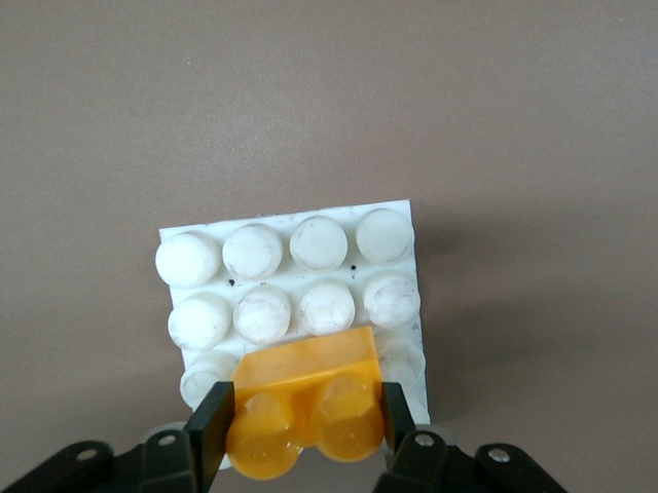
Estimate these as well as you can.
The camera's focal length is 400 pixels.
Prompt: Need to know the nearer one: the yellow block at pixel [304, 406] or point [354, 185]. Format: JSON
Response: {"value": "yellow block at pixel [304, 406]"}

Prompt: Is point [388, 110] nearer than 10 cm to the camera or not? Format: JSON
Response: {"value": false}

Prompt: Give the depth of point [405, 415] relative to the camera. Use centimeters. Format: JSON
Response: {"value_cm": 13.0}

